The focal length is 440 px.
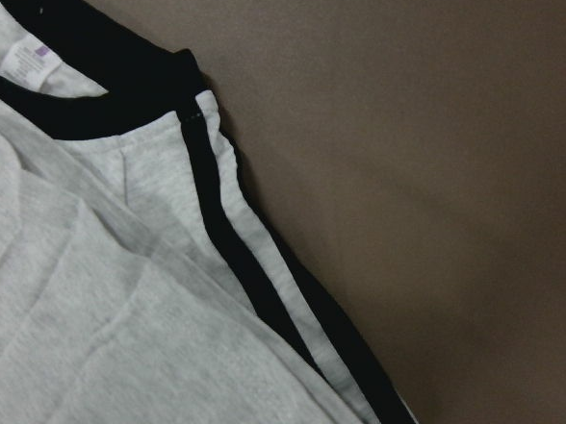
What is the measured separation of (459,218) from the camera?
0.17m

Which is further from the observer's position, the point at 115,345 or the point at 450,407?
the point at 115,345

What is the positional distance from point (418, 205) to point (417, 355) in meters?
0.06

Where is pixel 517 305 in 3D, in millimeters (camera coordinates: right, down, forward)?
(87, 35, 164)

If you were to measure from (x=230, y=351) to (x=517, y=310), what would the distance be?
11.0 cm

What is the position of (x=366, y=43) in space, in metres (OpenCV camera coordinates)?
(0.034, -0.070, 0.182)

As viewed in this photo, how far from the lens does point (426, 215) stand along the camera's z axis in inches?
6.80

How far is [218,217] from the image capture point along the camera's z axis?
0.605 ft

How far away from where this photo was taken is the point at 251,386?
0.572ft

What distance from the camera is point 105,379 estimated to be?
193 millimetres

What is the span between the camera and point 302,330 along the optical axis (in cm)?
17.7

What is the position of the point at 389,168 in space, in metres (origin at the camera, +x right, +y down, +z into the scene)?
(0.043, -0.017, 0.177)

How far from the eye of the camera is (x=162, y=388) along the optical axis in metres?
0.19

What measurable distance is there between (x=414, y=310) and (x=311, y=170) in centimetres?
6.9

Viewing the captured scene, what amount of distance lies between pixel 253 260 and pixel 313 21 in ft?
0.34

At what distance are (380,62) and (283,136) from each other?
5.0 cm

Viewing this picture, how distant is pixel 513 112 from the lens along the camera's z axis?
0.552ft

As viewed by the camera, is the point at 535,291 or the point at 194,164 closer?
the point at 535,291

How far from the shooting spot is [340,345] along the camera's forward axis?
17.4cm

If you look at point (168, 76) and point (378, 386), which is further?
point (168, 76)

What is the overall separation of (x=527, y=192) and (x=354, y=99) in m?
0.08
